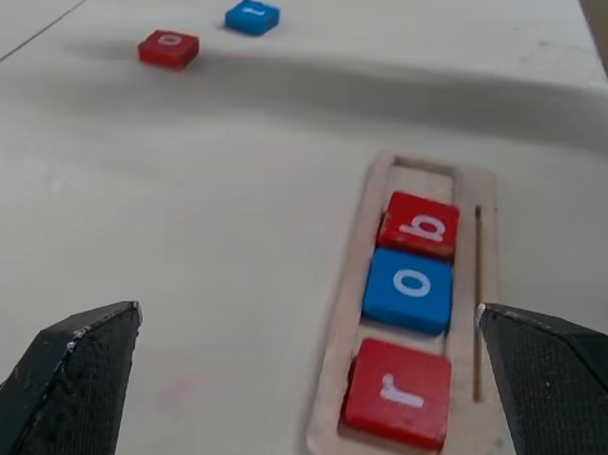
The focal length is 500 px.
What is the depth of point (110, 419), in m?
0.09
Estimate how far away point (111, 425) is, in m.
0.09
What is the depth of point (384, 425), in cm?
15.2
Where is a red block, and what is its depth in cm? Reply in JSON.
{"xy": [397, 398], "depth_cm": 15.7}
